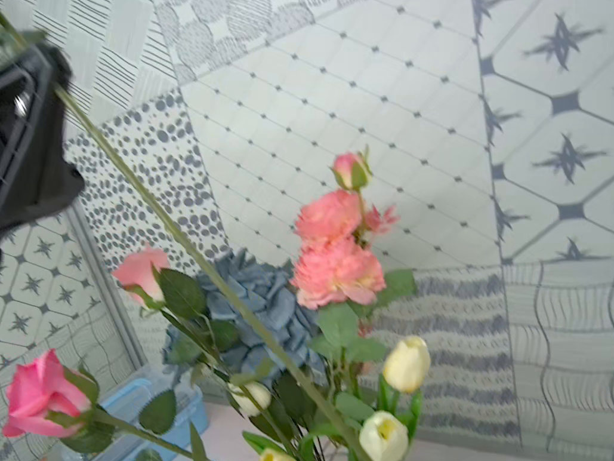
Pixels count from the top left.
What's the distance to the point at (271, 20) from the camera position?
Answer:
roughly 567 mm
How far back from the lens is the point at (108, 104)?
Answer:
roughly 724 mm
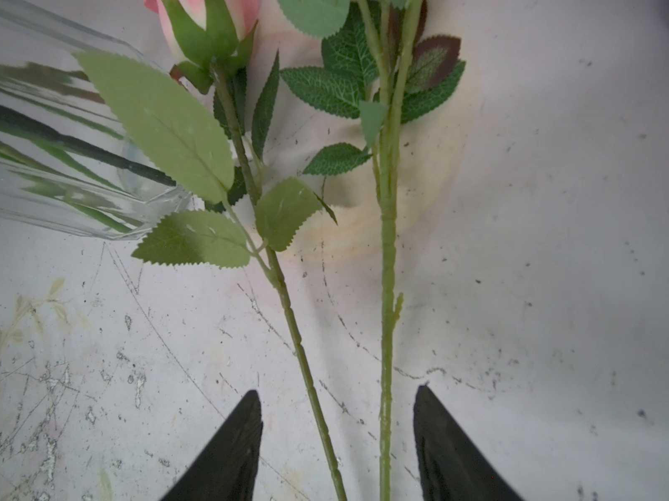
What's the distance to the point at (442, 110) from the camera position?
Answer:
roughly 127 mm
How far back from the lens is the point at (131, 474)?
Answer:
roughly 211 mm
